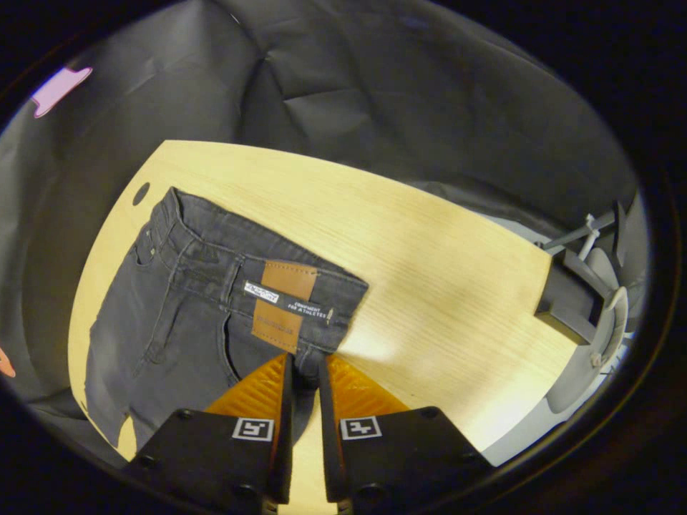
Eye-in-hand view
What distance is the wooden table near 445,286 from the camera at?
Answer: 0.140 meters
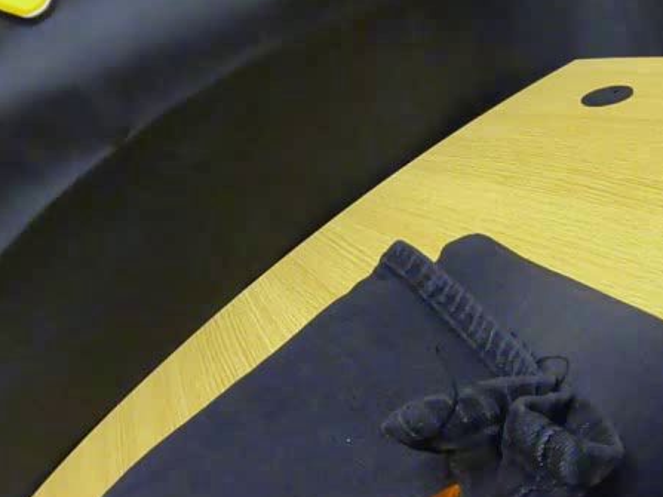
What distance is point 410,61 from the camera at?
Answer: 0.459 meters
